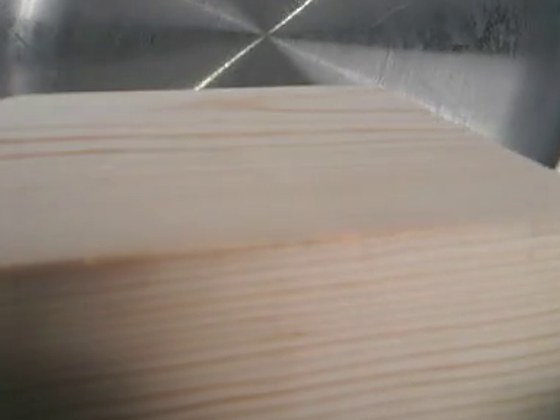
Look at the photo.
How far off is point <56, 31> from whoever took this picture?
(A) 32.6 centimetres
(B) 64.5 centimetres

A

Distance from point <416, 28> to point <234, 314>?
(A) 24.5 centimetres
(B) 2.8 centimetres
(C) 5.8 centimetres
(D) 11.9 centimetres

A

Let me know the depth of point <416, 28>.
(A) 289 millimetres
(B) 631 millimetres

A

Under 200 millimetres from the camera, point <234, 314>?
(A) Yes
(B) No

A

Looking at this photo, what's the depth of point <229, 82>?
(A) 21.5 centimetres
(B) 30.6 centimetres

B

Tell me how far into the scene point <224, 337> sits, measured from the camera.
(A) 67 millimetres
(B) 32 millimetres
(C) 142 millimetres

A

